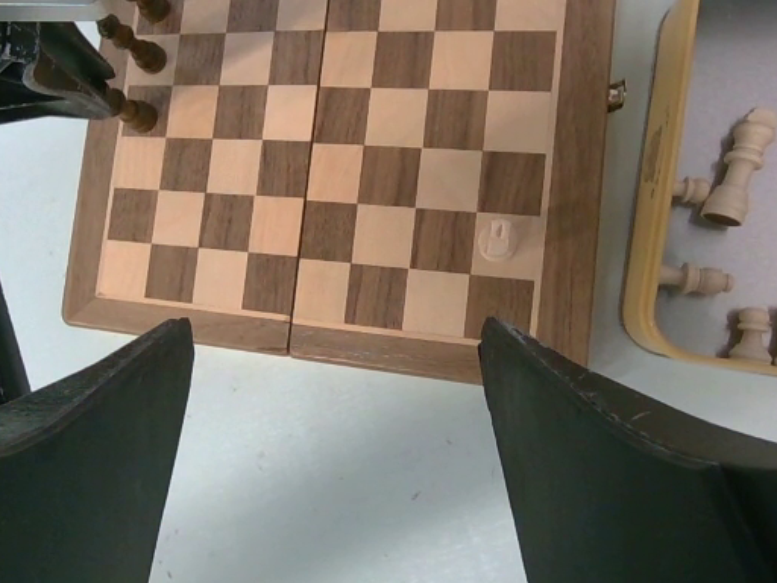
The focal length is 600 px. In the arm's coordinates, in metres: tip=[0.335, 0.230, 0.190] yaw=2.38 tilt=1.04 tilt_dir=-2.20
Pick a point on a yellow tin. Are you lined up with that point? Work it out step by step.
Yellow tin: pixel (648, 201)
Where the gripper would land if lowered vertically: (406, 339)
Gap right in the image ≈ 0.110 m
Gap up in the image ≈ 0.060 m
Image right, in the arm's axes = (cos(yaw), sin(yaw)) = (cos(2.38), sin(2.38)) = (-0.724, 0.690)
Image up, in the arm's axes = (-sin(yaw), cos(yaw)) = (-0.690, -0.724)
Move = gap right × image right + gap up × image up = 0.110 × (-0.724, 0.690) + 0.060 × (-0.690, -0.724) = (-0.121, 0.032) m
Target = tip + move = (0.335, 0.230) + (-0.121, 0.032) = (0.214, 0.262) m
Length of the move = √((-0.121)² + 0.032²) = 0.125 m
Lined up (within 0.02 m)? 0.125 ≥ 0.02, so no
